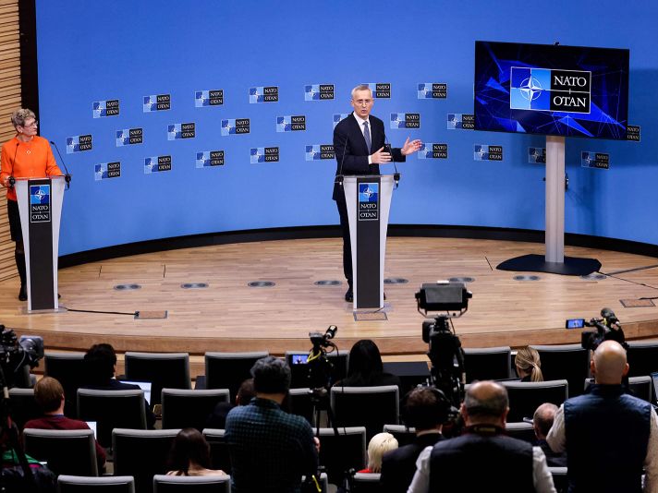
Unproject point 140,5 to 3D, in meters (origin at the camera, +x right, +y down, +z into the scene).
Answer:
(-1.91, -2.45, 22.90)

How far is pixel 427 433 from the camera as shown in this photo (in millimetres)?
8561

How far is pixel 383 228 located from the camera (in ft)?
58.2

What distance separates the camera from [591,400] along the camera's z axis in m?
8.89

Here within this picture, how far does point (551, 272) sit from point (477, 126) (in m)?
1.62

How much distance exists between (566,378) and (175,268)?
25.7 feet

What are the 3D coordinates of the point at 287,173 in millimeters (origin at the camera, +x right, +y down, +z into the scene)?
(-451, -806, 24799)

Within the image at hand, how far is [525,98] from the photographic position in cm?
2109

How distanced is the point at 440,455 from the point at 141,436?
12.3 ft

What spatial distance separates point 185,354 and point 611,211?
9.65 metres

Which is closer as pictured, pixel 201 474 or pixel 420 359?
pixel 201 474

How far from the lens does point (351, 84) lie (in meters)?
24.4

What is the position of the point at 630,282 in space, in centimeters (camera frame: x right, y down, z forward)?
(272, 33, 2033)

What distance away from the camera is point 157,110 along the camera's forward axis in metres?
23.4

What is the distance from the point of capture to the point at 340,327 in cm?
1747

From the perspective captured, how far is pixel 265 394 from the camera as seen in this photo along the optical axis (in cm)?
899

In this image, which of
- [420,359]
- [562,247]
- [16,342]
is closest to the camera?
[16,342]

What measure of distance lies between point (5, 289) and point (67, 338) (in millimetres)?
3029

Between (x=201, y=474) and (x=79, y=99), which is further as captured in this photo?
(x=79, y=99)

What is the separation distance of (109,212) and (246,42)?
2.46 metres

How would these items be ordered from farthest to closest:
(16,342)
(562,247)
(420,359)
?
(562,247) > (420,359) > (16,342)

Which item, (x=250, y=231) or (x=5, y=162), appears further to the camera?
(x=250, y=231)

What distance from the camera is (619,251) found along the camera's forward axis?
23.3 metres
